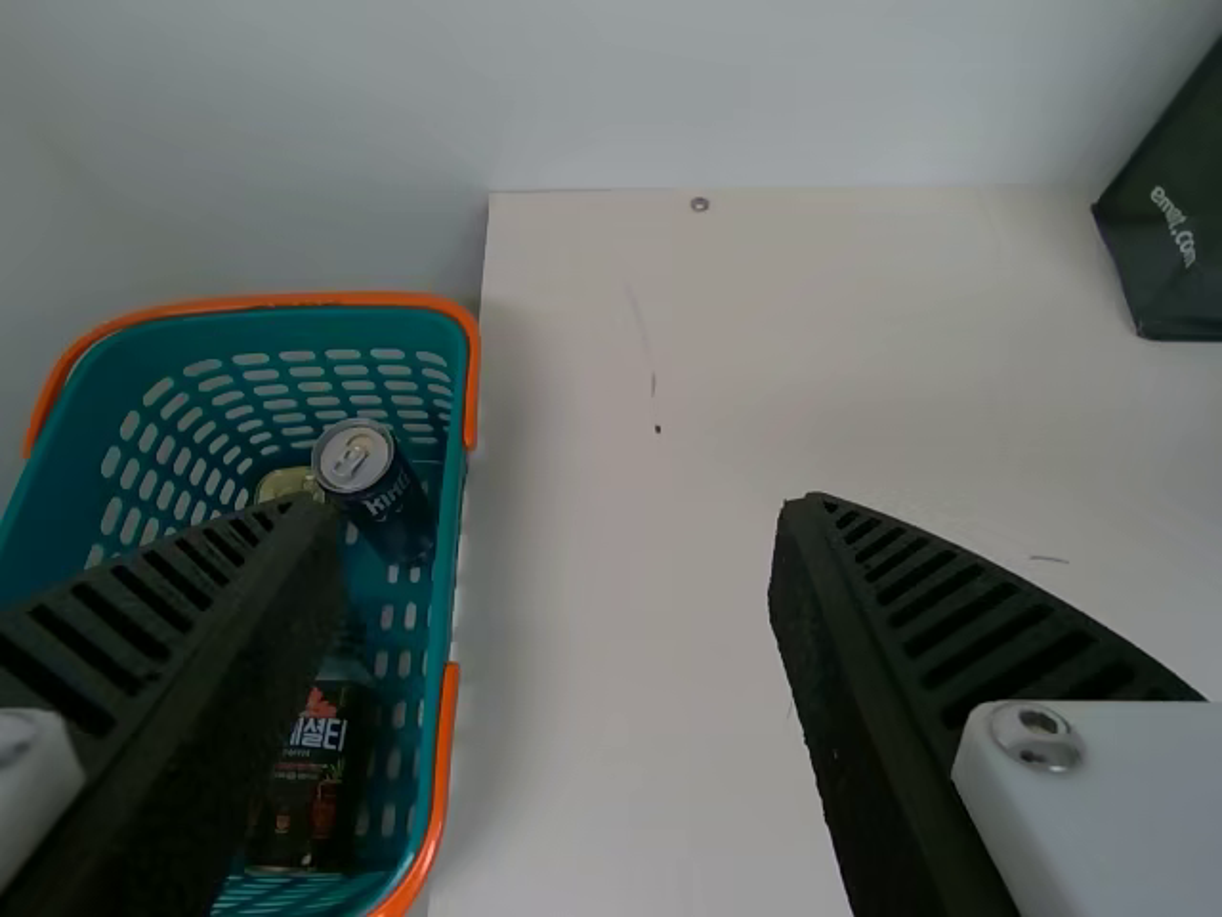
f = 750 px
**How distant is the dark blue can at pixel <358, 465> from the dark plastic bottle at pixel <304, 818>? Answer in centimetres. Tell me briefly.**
roughly 22.5 cm

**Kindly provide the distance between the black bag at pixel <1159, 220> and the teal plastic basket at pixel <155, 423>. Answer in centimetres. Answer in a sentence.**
They're about 71.8 cm apart.

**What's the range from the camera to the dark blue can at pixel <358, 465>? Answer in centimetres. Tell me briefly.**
About 48.4 cm.

